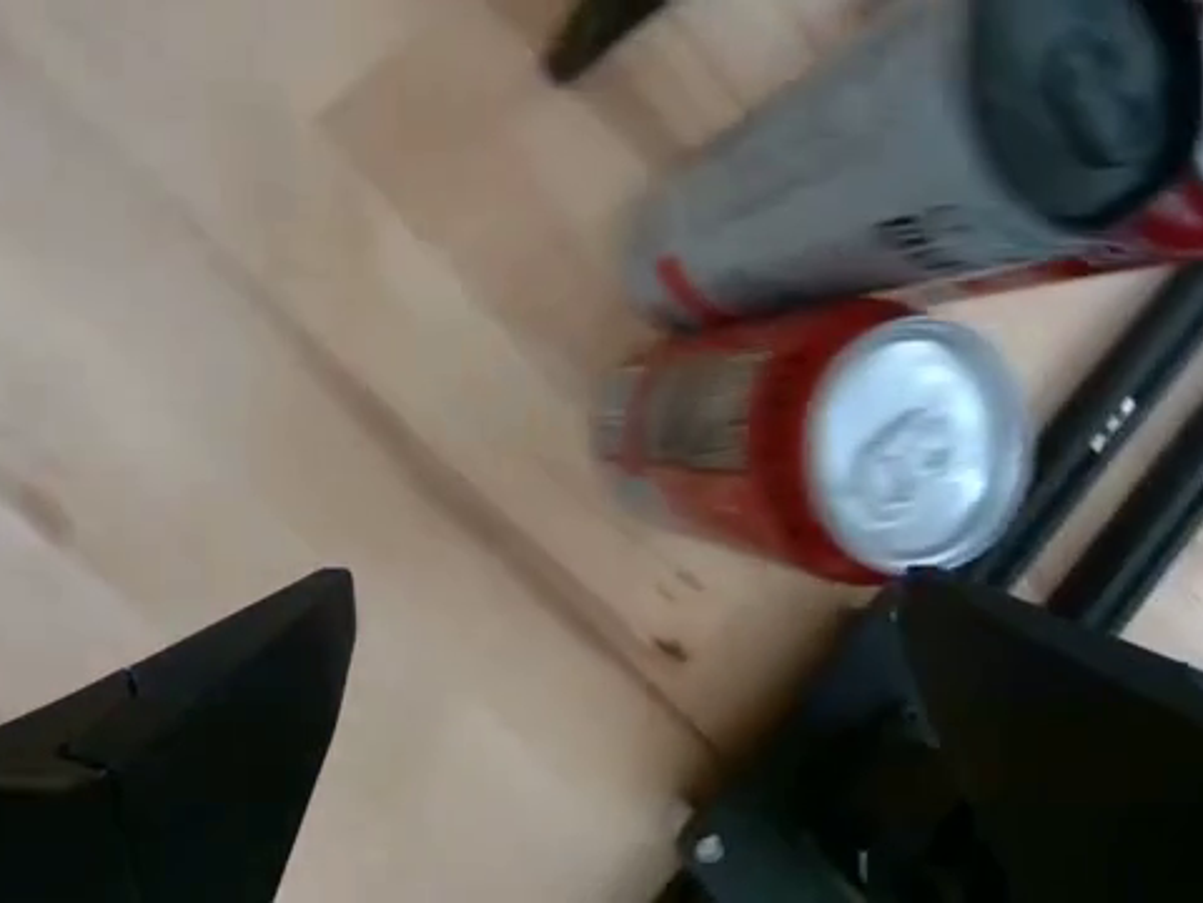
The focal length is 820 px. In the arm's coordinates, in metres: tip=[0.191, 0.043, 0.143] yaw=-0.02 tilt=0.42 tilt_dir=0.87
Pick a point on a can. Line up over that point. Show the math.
Can: pixel (813, 430)
Going straight down, the gripper lands at: (463, 495)
Gap right in the picture ≈ 0.053 m
Gap up in the picture ≈ 0.021 m
Picture right, in the arm's axes = (cos(yaw), sin(yaw)) = (cos(-0.02), sin(-0.02)) = (1.000, -0.020)
Picture up, in the arm's axes = (-sin(yaw), cos(yaw)) = (0.020, 1.000)
Move = gap right × picture right + gap up × picture up = 0.053 × (1.000, -0.020) + 0.021 × (0.020, 1.000) = (0.053, 0.020) m
Goal = tip + move = (0.191, 0.043) + (0.053, 0.020) = (0.244, 0.063) m
Length of the move = √(0.053² + 0.020²) = 0.057 m
Lined up before moving (within 0.02 m)? 0.057 ≥ 0.02, so no
